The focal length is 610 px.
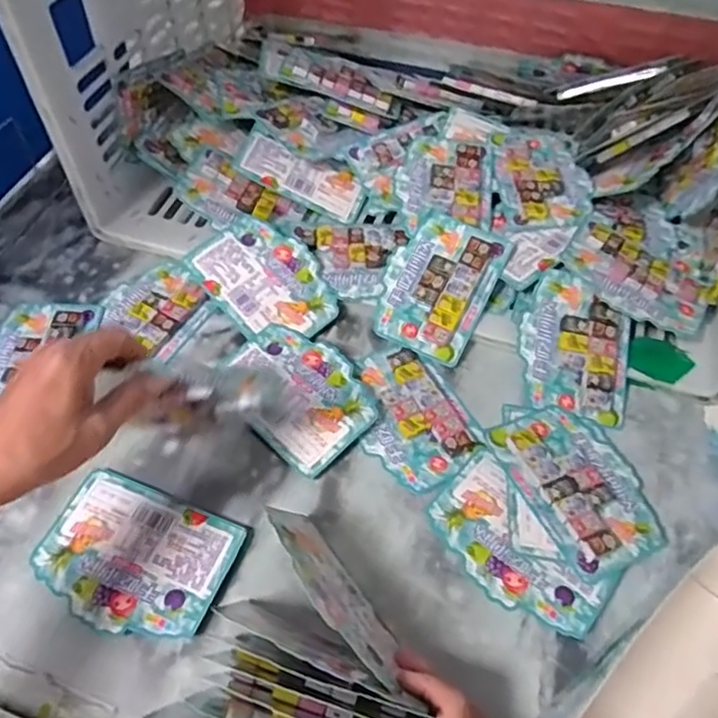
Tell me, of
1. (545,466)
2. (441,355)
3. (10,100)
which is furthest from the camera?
(10,100)

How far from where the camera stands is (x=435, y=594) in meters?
0.472

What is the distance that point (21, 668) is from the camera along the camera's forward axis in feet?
1.409

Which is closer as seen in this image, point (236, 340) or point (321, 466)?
point (321, 466)

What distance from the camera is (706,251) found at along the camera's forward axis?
64.7 centimetres

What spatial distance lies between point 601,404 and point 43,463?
0.450 metres

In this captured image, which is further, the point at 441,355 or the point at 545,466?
the point at 441,355

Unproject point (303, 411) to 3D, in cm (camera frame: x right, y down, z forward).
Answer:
(-4.9, 4.7, 54.2)

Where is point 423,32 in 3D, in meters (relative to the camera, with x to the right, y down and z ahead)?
(0.084, -0.424, 0.793)

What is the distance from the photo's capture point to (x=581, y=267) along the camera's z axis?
590 millimetres

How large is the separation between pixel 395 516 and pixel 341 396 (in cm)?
11.6

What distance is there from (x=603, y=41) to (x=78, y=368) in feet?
2.278

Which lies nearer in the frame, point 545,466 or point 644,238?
point 545,466

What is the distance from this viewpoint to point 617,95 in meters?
0.684

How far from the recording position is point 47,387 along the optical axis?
1.107 ft

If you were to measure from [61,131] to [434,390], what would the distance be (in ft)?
1.380

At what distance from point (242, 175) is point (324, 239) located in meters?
0.115

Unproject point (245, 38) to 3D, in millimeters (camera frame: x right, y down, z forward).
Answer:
(-153, -434, 825)

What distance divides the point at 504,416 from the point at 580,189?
0.282 m

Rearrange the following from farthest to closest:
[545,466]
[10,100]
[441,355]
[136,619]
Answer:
[10,100] → [441,355] → [545,466] → [136,619]

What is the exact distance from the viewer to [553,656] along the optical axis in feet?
1.461

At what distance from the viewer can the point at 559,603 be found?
450mm

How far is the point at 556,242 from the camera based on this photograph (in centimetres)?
62.6
